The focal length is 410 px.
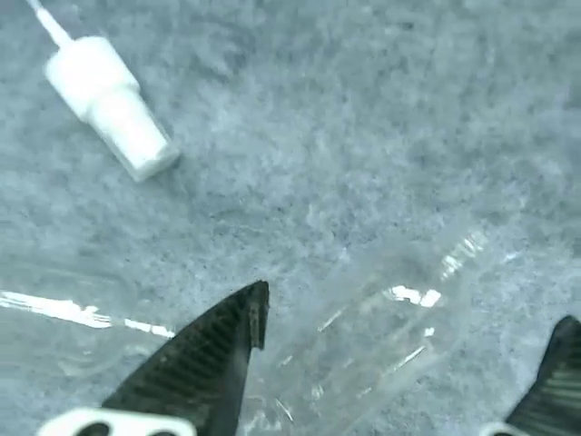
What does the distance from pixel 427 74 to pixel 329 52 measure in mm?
32

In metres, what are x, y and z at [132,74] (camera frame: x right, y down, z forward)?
(-0.058, -0.050, 0.142)

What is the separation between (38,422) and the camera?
196mm

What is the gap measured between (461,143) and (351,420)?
0.401 feet

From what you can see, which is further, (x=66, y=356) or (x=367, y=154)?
(x=66, y=356)

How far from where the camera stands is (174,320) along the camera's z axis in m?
0.171

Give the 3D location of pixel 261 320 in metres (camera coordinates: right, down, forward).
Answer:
(-0.011, 0.030, 0.119)

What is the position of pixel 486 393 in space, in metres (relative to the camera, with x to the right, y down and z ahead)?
(0.074, 0.070, 0.165)

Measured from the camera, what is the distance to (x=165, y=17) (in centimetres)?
13.6

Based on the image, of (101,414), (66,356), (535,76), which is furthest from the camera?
(66,356)

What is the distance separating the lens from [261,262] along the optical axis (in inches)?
6.26

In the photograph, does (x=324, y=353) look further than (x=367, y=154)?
Yes

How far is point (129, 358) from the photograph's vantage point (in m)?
0.179

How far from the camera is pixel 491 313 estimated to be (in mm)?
155

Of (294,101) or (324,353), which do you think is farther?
(324,353)

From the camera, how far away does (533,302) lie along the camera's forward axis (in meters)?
0.152

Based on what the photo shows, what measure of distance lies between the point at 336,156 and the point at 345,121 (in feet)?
0.041

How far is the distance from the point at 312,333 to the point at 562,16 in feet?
0.454

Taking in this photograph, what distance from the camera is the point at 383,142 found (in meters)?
0.141

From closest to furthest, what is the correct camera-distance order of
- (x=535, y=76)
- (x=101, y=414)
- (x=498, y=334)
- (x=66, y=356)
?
(x=101, y=414)
(x=535, y=76)
(x=498, y=334)
(x=66, y=356)

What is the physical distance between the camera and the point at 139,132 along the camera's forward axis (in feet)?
0.433

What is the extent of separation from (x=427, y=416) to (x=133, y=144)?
0.155 meters

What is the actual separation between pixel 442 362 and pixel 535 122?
9.5 cm
